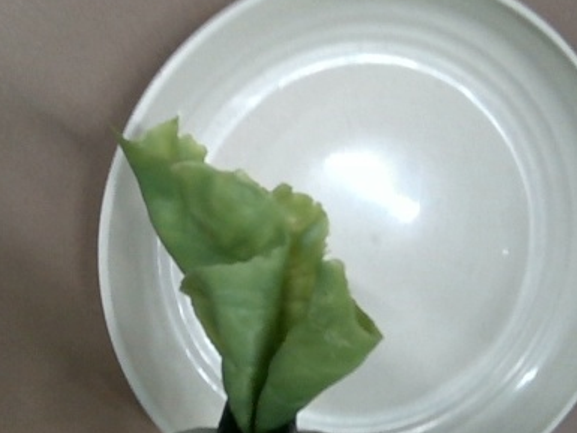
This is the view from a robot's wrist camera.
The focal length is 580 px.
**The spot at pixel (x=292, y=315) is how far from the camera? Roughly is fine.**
13 cm

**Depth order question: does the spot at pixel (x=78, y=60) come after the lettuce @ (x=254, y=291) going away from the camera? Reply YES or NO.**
YES

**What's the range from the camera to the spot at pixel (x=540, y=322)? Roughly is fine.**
23 cm

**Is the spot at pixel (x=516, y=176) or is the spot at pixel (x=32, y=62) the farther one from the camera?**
the spot at pixel (x=516, y=176)

